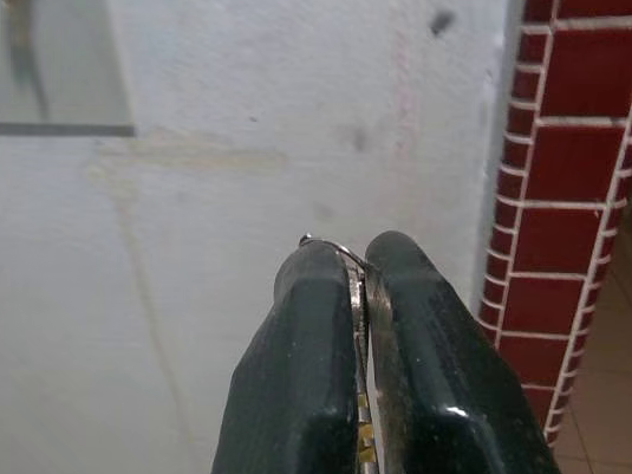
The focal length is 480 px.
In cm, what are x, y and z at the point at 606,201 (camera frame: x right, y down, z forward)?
(18.5, -2.3, 30.6)

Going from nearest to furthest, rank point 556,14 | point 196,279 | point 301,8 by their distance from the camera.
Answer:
1. point 556,14
2. point 301,8
3. point 196,279

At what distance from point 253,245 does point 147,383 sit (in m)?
0.233

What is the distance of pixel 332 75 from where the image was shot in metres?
0.338

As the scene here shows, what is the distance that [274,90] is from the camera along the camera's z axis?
35.2cm

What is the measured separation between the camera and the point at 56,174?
1.397ft

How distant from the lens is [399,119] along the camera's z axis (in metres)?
0.342

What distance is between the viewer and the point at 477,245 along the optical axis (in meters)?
0.363

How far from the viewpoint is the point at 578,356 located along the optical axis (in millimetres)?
368

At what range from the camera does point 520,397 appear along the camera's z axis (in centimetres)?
6.2

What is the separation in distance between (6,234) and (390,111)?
39.5cm

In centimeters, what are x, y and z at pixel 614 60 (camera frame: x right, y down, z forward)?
(16.8, -9.9, 26.9)

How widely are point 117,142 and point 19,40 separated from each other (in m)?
0.102

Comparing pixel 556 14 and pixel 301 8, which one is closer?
pixel 556 14

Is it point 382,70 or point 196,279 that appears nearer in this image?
point 382,70

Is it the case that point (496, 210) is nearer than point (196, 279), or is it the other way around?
point (496, 210)

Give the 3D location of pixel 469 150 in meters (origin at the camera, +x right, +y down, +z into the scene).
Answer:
(0.108, -0.061, 0.338)

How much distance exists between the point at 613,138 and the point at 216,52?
0.269m

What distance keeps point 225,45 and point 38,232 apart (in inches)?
10.68

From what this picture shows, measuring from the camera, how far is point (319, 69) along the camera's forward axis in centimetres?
33.8

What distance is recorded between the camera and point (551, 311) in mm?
350

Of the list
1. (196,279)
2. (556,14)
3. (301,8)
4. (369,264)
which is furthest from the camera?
(196,279)

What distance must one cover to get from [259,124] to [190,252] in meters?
0.140
